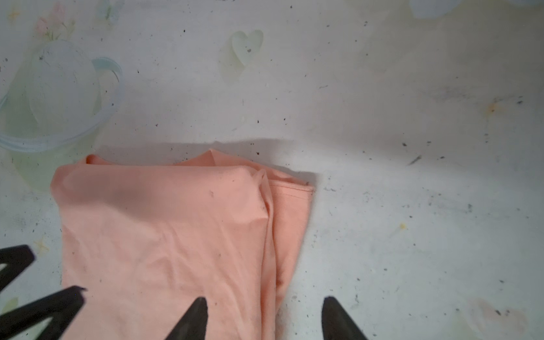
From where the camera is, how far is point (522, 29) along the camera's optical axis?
0.167m

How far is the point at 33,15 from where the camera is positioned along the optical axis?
313mm

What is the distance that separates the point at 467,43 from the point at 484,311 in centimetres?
18.7

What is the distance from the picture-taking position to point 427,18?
18.3 cm

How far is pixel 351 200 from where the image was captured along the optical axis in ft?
0.620

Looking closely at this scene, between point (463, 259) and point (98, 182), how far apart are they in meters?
0.342

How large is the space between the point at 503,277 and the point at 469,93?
129mm

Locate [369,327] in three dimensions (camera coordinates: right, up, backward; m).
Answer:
(0.082, -0.124, -0.179)

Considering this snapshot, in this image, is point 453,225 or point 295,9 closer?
point 453,225

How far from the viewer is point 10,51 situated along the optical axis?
324 millimetres

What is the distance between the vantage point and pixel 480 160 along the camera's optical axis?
168 mm

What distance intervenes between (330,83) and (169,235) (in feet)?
0.655

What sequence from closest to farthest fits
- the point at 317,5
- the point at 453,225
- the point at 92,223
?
the point at 453,225
the point at 317,5
the point at 92,223

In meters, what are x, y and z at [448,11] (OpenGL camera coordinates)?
(0.134, 0.113, -0.180)

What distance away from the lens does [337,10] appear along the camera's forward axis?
0.202 m

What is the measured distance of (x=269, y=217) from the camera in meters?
0.189

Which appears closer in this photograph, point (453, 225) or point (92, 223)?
point (453, 225)

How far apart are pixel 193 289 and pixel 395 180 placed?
0.645ft

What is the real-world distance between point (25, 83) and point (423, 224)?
521 mm

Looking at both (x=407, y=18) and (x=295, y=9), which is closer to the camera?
(x=407, y=18)

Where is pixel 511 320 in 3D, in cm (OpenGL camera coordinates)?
(17.2, -10.1, -15.6)

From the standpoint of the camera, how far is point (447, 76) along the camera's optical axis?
0.177 m

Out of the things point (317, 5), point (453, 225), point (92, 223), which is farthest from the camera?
point (92, 223)
